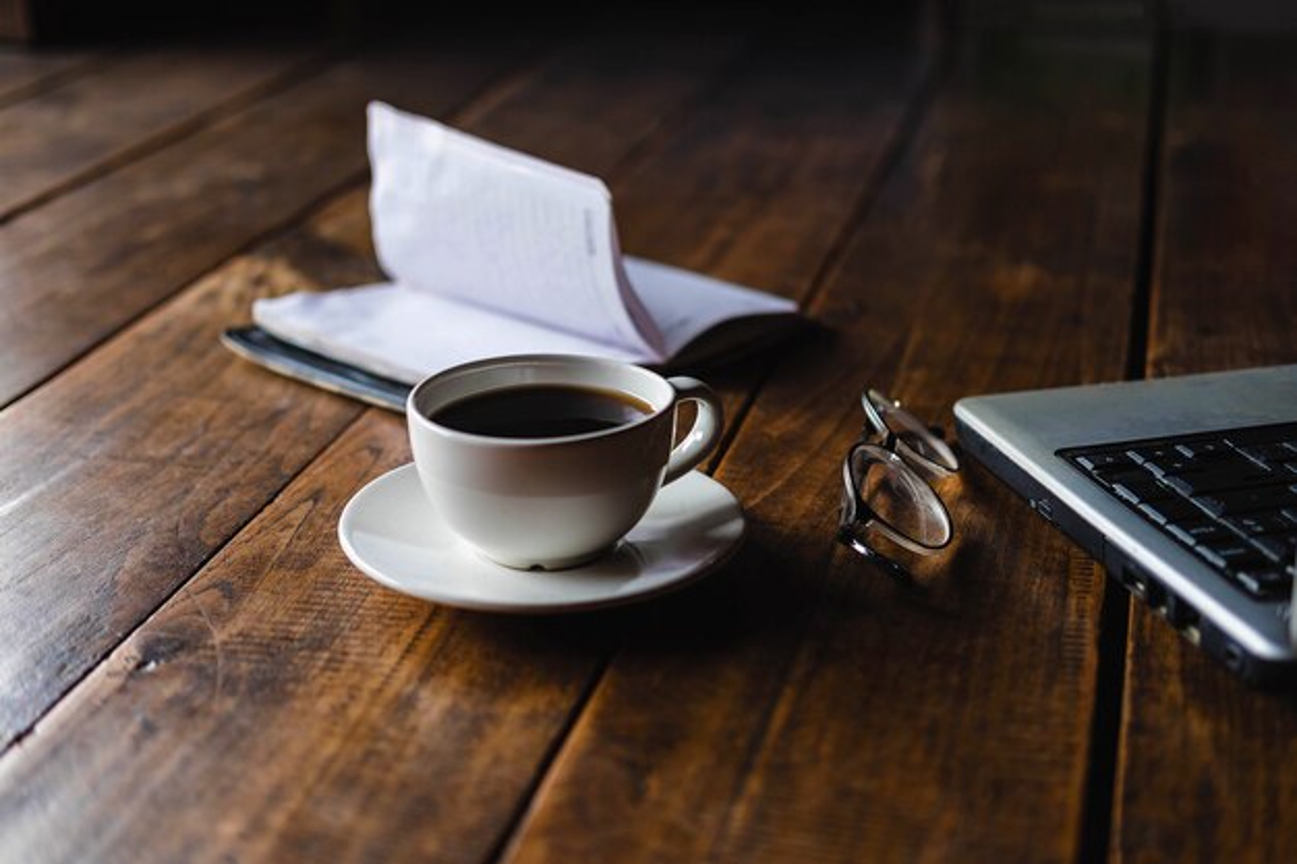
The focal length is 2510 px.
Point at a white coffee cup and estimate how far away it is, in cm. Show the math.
Pixel: (552, 471)
Endpoints: (419, 479), (717, 438)
Span in the image = sqrt((717 - 419)^2 + (479 - 438)^2) = 301 px
Physical span: about 10.9 cm
Depth = focal length * physical span / span in the image = 2510 * 10.9 / 301 = 90.9 cm
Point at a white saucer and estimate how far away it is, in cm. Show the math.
Pixel: (487, 585)
Endpoints: (342, 548), (736, 548)
Span in the image = 736 - 342 = 394 px
Physical span: about 14.7 cm
Depth = focal length * physical span / span in the image = 2510 * 14.7 / 394 = 93.6 cm
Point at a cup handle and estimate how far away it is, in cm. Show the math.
Pixel: (699, 429)
Endpoints: (678, 479), (701, 382)
Span in the image = sqrt((701 - 678)^2 + (479 - 382)^2) = 100 px
Physical span: about 3.9 cm
Depth = focal length * physical span / span in the image = 2510 * 3.9 / 100 = 97.9 cm
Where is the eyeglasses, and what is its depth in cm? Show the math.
Pixel: (894, 483)
Endpoints: (889, 398), (900, 570)
Span in the image = sqrt((900 - 889)^2 + (570 - 398)^2) = 172 px
Physical span: about 6.9 cm
Depth = focal length * physical span / span in the image = 2510 * 6.9 / 172 = 100.7 cm
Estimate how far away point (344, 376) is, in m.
1.183
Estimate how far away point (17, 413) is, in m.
1.157
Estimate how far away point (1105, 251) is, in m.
1.427
